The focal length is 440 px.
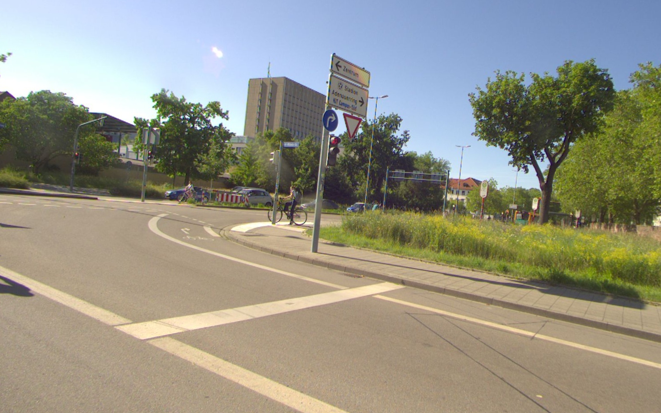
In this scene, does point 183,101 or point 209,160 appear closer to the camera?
point 209,160

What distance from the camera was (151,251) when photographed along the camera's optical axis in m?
10.2

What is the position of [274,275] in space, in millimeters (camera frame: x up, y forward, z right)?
(-1337, 8983, -1113)

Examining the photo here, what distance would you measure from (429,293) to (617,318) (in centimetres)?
348

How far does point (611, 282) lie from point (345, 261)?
260 inches

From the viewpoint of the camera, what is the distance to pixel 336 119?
1227cm

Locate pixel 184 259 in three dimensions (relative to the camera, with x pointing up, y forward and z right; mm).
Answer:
(-1094, 9662, -3093)

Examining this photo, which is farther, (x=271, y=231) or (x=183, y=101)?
(x=183, y=101)

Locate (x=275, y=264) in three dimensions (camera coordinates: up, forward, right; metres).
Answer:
(-1.31, 10.40, -1.27)

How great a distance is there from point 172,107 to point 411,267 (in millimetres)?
50440

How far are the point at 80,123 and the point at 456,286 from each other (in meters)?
41.2

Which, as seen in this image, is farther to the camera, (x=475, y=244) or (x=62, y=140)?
(x=62, y=140)

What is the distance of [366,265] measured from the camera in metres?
10.9

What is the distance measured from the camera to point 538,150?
79.0 feet

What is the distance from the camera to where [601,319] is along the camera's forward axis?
24.7 feet

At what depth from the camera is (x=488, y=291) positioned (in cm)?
912

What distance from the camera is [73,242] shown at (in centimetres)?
1017

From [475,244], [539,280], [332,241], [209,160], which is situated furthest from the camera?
[209,160]

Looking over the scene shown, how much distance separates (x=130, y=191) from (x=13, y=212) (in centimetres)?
2760

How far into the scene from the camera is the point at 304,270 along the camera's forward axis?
10.00 meters

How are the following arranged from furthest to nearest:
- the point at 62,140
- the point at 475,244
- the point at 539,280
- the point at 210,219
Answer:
the point at 62,140
the point at 210,219
the point at 475,244
the point at 539,280

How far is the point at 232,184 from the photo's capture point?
7445 cm

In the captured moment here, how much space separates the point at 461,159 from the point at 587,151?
27.9 metres
